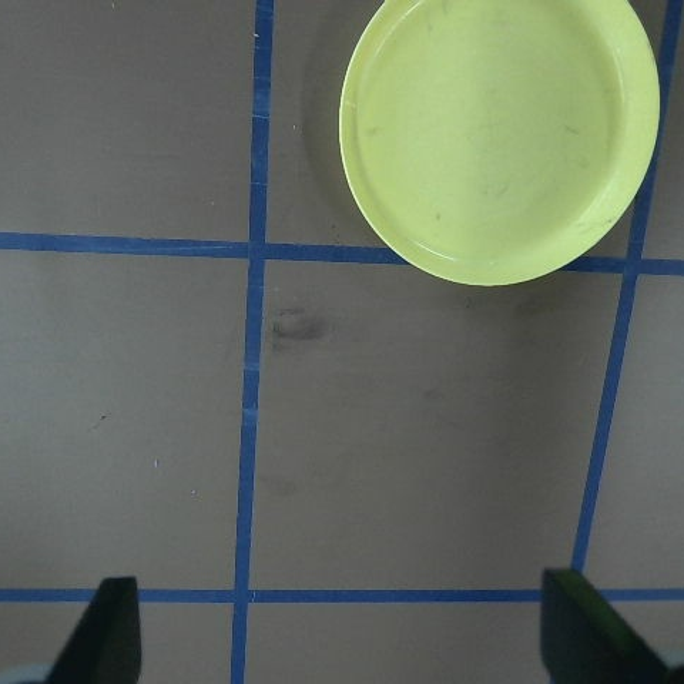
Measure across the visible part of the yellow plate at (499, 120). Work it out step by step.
Actual size ~ 18.5 cm
Edges: (341, 142), (653, 142)
Size in the image = 653 - 341 = 312 px
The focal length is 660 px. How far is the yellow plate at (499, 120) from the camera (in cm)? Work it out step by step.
Depth = focal length * actual size / size in the image = 660 * 18.5 / 312 = 39.1 cm
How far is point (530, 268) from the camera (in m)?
0.40
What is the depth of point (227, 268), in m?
0.40
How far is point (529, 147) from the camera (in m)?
0.40
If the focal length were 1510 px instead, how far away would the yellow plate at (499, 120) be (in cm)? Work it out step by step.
Depth = focal length * actual size / size in the image = 1510 * 18.5 / 312 = 89.5 cm
